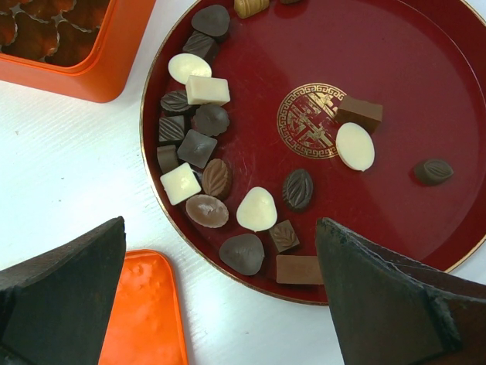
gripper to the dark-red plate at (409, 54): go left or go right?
right
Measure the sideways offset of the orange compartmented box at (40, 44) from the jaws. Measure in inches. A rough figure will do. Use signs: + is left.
7
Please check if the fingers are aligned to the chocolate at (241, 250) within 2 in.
No.
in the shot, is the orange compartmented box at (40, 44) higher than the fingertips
Yes.
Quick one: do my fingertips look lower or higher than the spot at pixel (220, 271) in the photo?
Higher.
